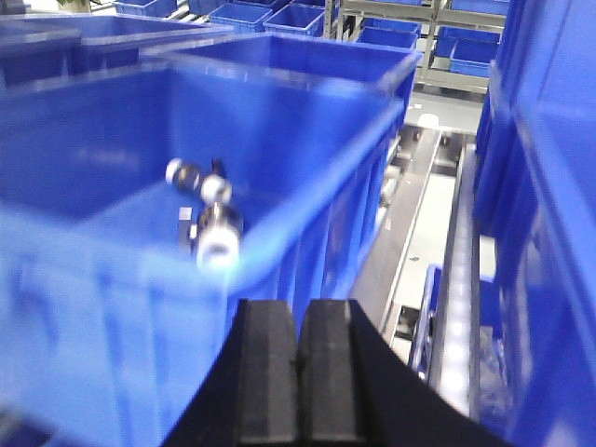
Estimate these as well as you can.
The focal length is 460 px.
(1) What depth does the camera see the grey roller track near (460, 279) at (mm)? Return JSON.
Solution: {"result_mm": 539}
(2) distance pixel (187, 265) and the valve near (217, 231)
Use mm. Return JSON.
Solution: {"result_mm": 264}
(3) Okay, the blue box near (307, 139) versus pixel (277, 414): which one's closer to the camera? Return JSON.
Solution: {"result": "pixel (277, 414)"}
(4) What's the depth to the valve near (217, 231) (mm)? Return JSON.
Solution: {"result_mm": 454}
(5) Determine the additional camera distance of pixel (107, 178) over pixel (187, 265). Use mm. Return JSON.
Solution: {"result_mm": 353}
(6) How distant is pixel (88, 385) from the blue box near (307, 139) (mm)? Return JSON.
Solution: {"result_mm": 396}
